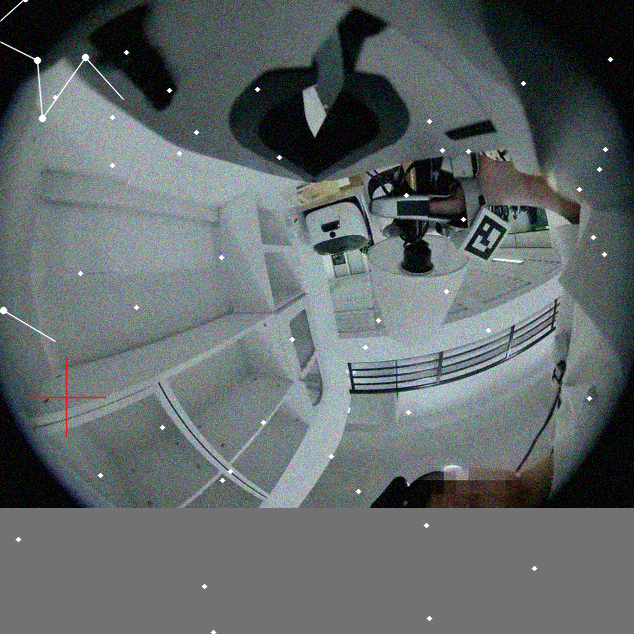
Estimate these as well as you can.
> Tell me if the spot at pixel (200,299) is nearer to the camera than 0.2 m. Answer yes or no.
No
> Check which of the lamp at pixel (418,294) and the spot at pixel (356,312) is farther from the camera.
spot at pixel (356,312)
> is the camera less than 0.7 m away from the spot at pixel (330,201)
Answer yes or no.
No
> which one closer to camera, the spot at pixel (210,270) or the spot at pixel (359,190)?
spot at pixel (210,270)
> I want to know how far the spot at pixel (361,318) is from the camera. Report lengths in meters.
2.924
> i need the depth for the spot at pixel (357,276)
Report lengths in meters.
3.989
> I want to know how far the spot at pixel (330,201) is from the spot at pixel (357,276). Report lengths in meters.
3.185
